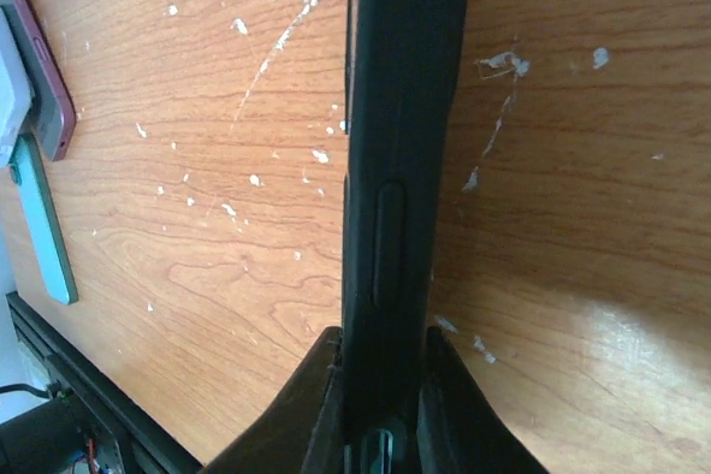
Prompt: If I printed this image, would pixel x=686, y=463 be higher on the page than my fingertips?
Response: no

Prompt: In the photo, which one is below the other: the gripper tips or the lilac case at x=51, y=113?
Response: the gripper tips

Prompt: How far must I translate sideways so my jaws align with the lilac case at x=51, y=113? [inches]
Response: left: 8.6 inches

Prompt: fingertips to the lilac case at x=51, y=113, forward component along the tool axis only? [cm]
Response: 21.9 centimetres

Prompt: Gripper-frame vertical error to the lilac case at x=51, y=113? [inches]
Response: down: 1.1 inches

